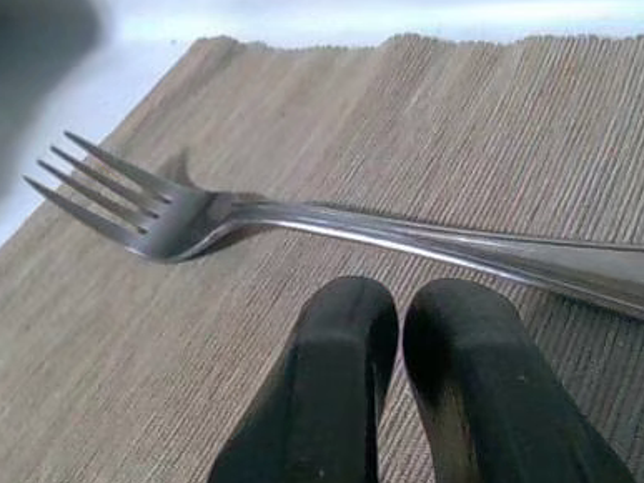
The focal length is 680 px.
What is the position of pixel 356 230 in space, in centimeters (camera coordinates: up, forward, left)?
(0.3, 16.0, -0.8)

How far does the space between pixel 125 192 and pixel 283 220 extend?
6.3cm

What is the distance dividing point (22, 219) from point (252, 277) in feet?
0.369

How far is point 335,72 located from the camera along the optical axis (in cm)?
21.4

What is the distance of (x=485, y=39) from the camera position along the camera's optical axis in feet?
0.642

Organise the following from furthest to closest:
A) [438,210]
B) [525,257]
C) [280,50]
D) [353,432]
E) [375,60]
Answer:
[280,50]
[375,60]
[438,210]
[525,257]
[353,432]

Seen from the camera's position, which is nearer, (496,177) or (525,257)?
(525,257)

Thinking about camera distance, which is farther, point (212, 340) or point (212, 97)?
point (212, 97)

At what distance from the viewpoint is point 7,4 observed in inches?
14.19

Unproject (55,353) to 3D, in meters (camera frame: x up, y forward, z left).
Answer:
(-0.029, 0.176, 0.069)

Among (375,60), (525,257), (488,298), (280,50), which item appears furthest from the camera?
(280,50)

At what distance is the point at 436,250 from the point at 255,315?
0.044m

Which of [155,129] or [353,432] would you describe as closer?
[353,432]

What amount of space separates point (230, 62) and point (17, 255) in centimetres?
9.9

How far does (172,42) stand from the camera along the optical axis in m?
0.285

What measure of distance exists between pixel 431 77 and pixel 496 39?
0.022m

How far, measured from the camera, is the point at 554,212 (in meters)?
0.141

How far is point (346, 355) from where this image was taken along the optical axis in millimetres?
75

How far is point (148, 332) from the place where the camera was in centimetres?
16.7

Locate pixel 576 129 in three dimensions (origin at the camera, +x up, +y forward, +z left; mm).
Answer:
(26, 155, -59)

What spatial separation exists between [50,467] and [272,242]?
0.072 m

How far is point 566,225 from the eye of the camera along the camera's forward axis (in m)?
0.137

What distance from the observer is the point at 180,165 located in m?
0.213
